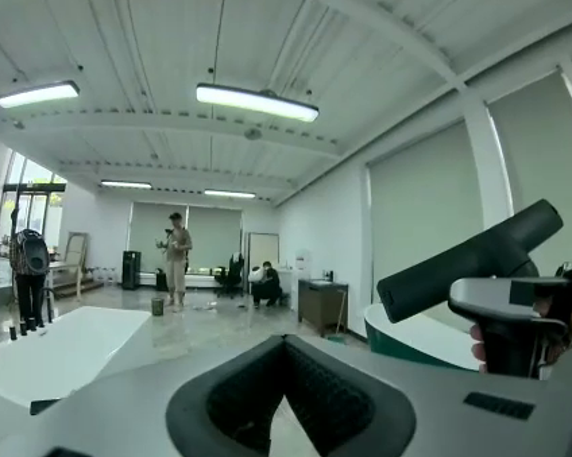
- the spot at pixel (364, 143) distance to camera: 2.765 m
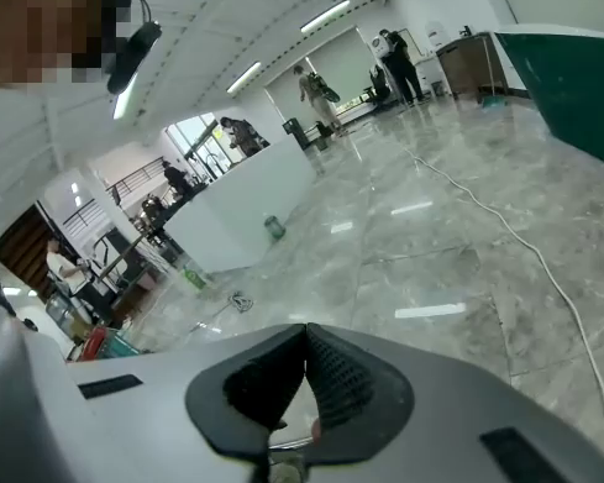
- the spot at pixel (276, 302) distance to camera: 0.818 m
